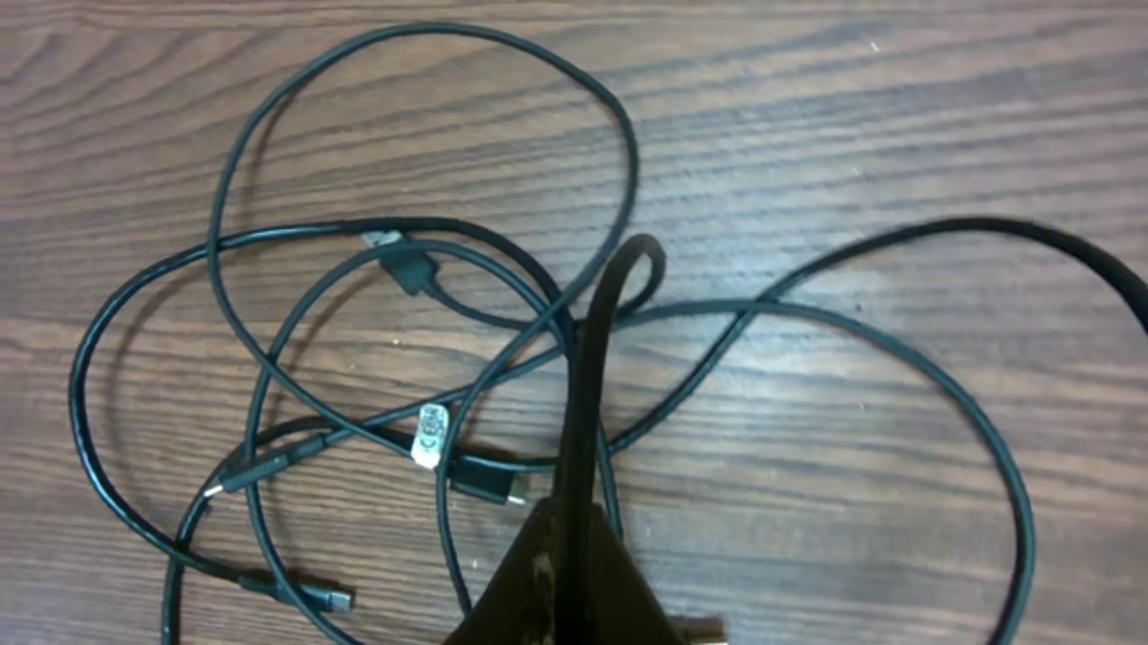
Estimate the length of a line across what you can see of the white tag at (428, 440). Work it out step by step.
Physical size ≈ 2.1 cm
Edges: (423, 465), (437, 406)
Size in the image = sqrt((437 - 423)^2 + (465 - 406)^2) = 61 px
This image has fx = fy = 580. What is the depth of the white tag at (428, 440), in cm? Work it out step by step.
Depth = focal length * physical size / size in the image = 580 * 2.1 / 61 = 20.0 cm
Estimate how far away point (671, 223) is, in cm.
21.2
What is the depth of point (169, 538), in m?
0.228
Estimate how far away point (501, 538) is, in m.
0.213
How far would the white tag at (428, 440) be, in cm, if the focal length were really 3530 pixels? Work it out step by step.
Depth = focal length * physical size / size in the image = 3530 * 2.1 / 61 = 121.5 cm
